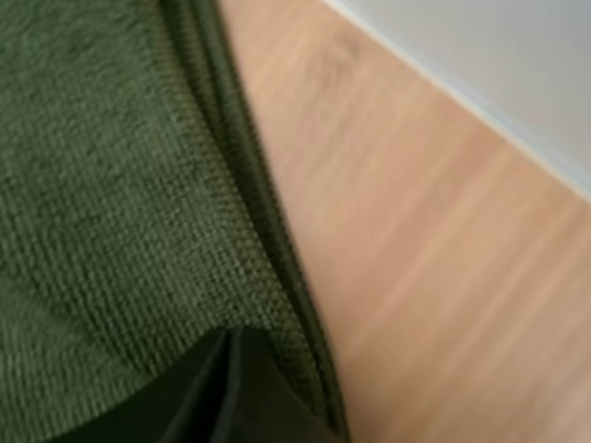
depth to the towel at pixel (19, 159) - 12.7 centimetres
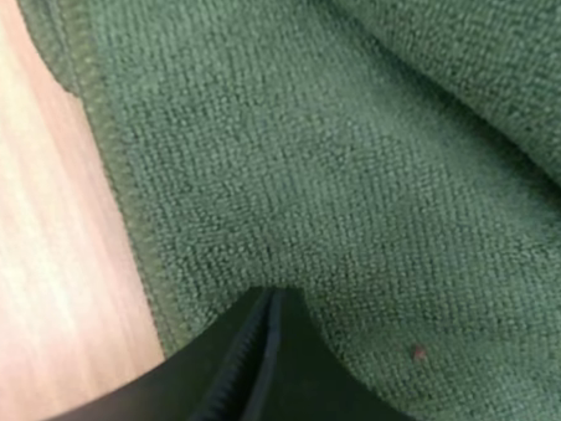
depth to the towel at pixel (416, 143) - 12.2 centimetres
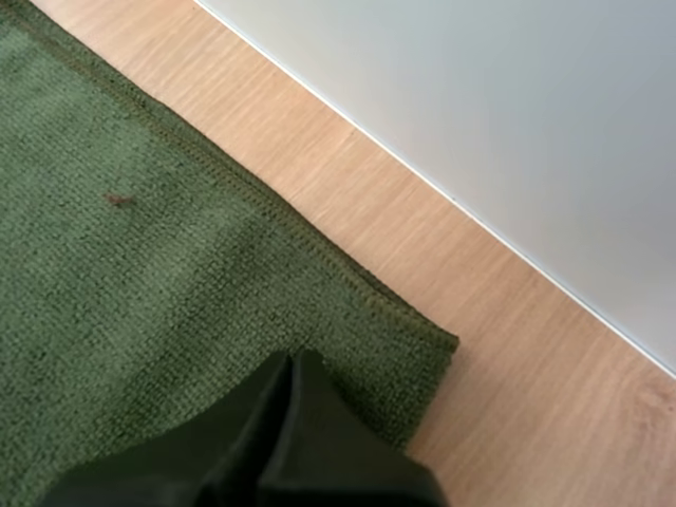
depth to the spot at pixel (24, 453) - 11.4 centimetres
